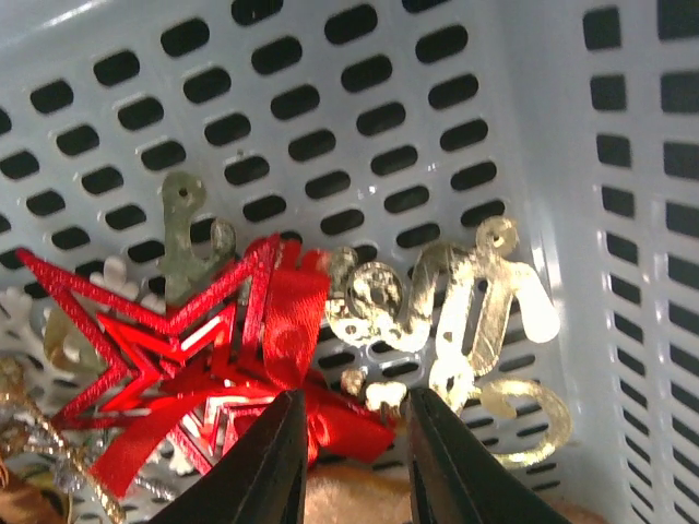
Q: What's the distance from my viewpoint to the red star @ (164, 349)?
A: approximately 107 millimetres
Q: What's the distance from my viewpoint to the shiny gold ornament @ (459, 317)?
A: approximately 108 millimetres
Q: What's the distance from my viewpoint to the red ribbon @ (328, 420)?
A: approximately 110 millimetres
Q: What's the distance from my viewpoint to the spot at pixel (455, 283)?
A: approximately 105 millimetres
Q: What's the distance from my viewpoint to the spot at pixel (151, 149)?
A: approximately 94 millimetres
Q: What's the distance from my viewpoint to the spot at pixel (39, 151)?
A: approximately 94 millimetres
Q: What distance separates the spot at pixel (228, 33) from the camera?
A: approximately 84 millimetres
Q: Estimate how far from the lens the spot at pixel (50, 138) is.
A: approximately 93 millimetres
